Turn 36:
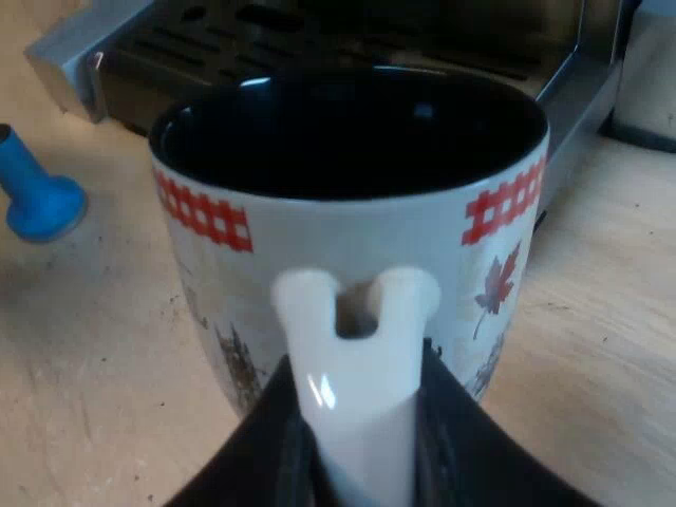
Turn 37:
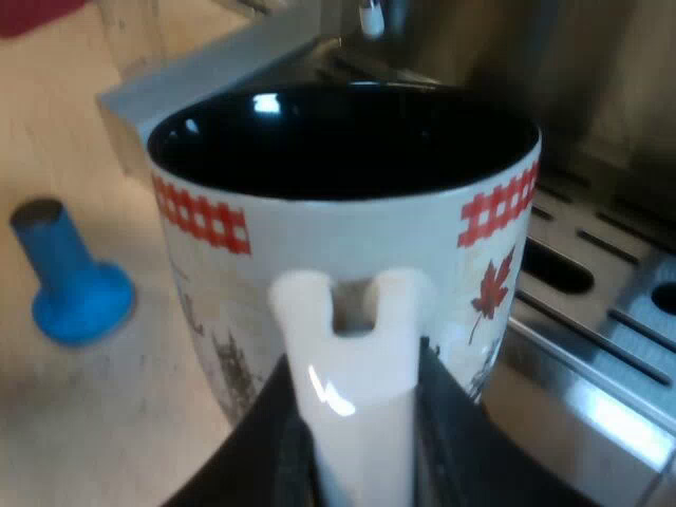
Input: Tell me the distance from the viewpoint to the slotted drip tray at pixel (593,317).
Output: It's about 12.2 inches away.
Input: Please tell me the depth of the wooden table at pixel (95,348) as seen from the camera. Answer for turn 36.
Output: 14.3 inches.
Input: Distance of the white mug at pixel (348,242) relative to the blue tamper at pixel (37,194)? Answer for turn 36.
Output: Around 14.4 inches, point to point.
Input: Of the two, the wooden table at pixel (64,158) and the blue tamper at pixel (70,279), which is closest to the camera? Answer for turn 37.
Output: Closer: the blue tamper
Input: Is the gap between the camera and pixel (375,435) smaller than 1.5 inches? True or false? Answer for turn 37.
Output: False.
